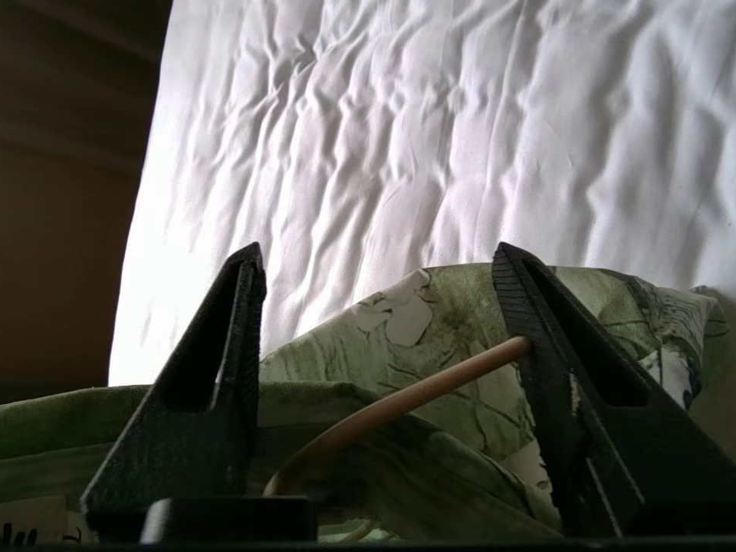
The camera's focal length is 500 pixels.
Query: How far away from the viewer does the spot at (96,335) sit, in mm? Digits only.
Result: 1634
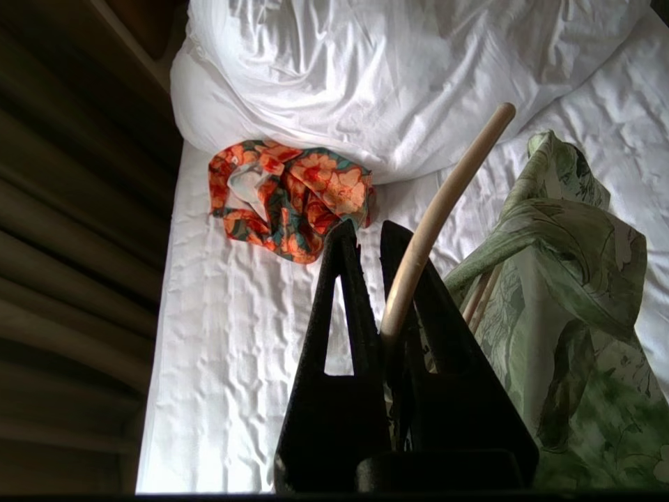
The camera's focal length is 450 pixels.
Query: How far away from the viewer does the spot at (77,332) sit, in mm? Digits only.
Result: 1437
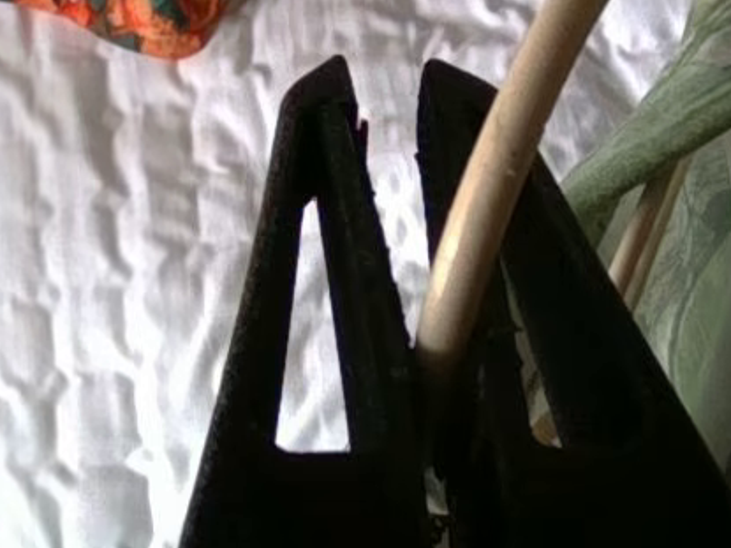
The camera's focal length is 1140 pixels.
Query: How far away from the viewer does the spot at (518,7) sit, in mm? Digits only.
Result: 761
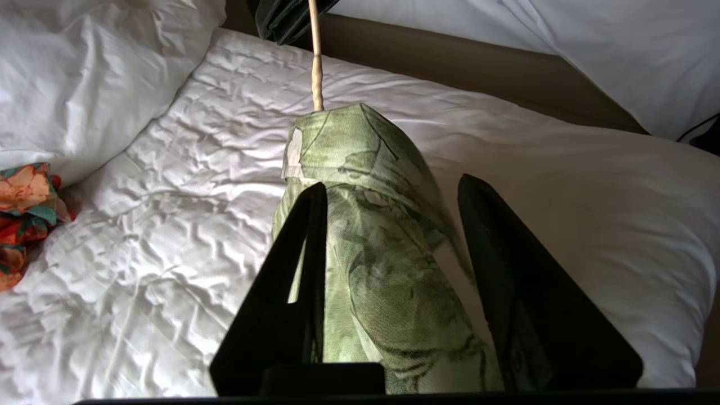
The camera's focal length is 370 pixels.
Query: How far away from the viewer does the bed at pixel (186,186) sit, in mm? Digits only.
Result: 695
